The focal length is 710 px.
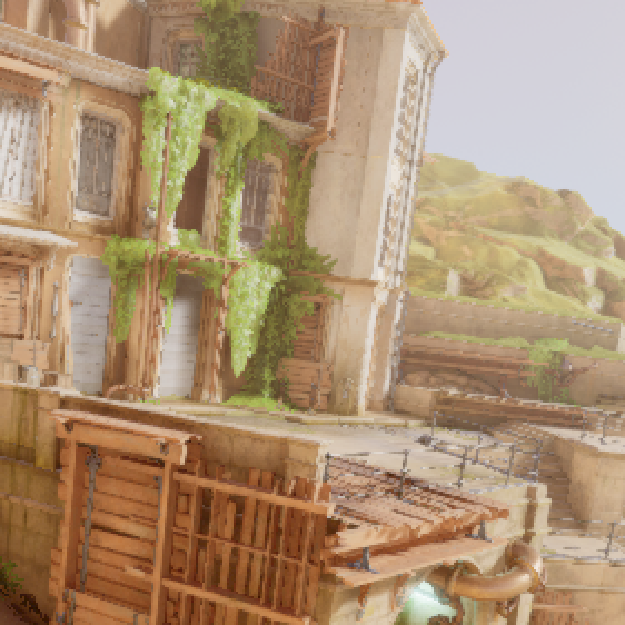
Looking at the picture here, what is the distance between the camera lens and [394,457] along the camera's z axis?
1757 centimetres

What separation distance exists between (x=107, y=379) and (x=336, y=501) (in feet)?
37.2

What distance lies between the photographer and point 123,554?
12074 millimetres

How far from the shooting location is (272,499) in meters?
10.8

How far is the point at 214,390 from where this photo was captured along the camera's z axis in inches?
891

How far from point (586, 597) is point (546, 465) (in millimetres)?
5222

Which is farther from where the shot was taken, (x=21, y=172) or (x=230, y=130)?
(x=230, y=130)

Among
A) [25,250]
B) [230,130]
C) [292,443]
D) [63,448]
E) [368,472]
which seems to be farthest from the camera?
[230,130]

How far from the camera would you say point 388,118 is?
24218 mm

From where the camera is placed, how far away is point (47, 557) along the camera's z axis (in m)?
12.9

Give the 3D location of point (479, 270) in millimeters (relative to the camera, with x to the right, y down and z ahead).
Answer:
(7792, -1718, 34264)

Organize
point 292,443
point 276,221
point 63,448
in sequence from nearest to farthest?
1. point 292,443
2. point 63,448
3. point 276,221

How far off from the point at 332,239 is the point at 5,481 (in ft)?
45.7

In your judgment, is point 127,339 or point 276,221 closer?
point 127,339

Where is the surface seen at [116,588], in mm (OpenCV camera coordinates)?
(-3525, 4971, 12090)

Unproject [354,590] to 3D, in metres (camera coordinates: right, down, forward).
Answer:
(0.70, 4.56, 11.05)

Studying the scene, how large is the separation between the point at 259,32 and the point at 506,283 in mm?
15927

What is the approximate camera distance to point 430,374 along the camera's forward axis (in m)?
27.8

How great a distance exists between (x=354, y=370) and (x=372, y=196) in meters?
5.63

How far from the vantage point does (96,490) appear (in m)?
12.4

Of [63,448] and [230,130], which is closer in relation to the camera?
[63,448]

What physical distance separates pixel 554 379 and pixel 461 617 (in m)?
15.2

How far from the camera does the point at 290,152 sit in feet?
79.3
